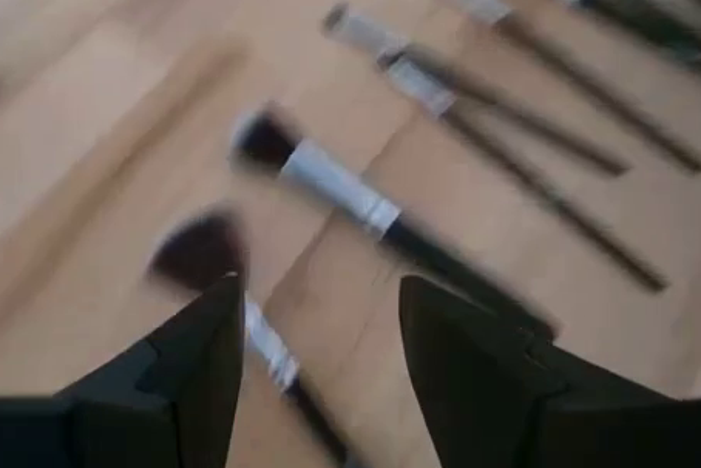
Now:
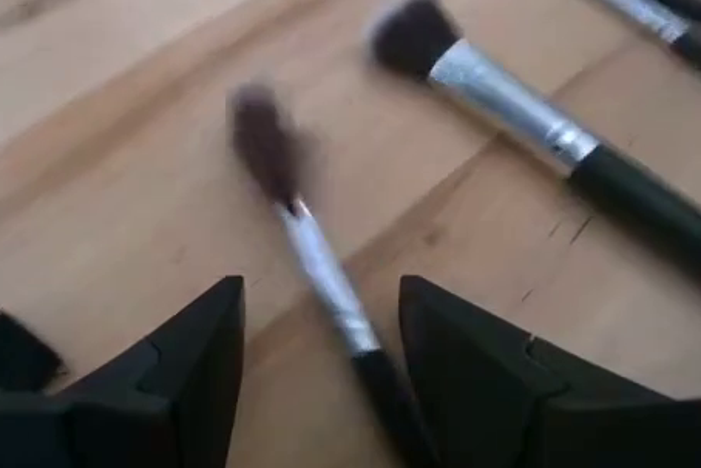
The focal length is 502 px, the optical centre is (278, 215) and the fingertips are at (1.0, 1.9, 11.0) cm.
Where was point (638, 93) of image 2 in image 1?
[423, 158]
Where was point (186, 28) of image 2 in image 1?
[81, 148]
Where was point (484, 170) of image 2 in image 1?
[327, 240]
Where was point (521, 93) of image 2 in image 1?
[344, 182]
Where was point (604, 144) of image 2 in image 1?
[404, 210]
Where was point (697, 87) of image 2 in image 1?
[460, 150]
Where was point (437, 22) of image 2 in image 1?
[279, 134]
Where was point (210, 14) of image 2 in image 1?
[98, 134]
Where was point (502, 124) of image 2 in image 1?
[335, 203]
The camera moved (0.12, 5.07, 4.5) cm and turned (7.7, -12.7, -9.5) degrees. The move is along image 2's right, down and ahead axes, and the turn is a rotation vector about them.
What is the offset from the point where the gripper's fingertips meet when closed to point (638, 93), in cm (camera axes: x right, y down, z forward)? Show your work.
Match in image 1: (423, 158)
Lens distortion: small
Without the rotation = (423, 158) rotated by (-7.7, 12.7, 9.5) degrees = (556, 260)
Parallax in y = 260 − 93 = 167 px
Pixels from centre = 260 − 215 = 45 px
Depth = (focal length × move down − pixels from centre × move ahead) ÷ parallax = (502 × 5.07 − 45 × 4.5) ÷ 167 = (2545.14 − 202.5) ÷ 167 = 2342.64 ÷ 167 = 14.0 cm
Right of the camera = (x − centre x) × depth ÷ focal length = (638 − 278) × 14.0 ÷ 502 = 10.0 cm
Down from the camera = (y − centre y) × depth ÷ focal length = (93 − 215) × 14.0 ÷ 502 = -3.4 cm
From the fingertips = (right, down, depth) − fingertips = (10.0, -3.4, 14.0) − (1.0, 1.9, 11.0) = (9.0, -5.3, 3.0) cm
Would closing now pinch that exact spot? no
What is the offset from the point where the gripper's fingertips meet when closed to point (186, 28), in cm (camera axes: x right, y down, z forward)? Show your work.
Match in image 1: (81, 148)
Lens distortion: small
Without the rotation = (81, 148) rotated by (-7.7, 12.7, 9.5) degrees = (209, 197)
Parallax in y = 197 − 28 = 169 px
Pixels from centre = 197 − 215 = -18 px
Depth = (focal length × move down − pixels from centre × move ahead) ÷ parallax = (502 × 5.07 − (-18) × 4.5) ÷ 169 = (2545.14 − (-81)) ÷ 169 = 2626.14 ÷ 169 = 15.5 cm
Right of the camera = (x − centre x) × depth ÷ focal length = (186 − 278) × 15.5 ÷ 502 = -2.8 cm
Down from the camera = (y − centre y) × depth ÷ focal length = (28 − 215) × 15.5 ÷ 502 = -5.8 cm
From the fingertips = (right, down, depth) − fingertips = (-2.8, -5.8, 15.5) − (1.0, 1.9, 11.0) = (-3.8, -7.7, 4.5) cm
Would closing now pinch that exact spot? no
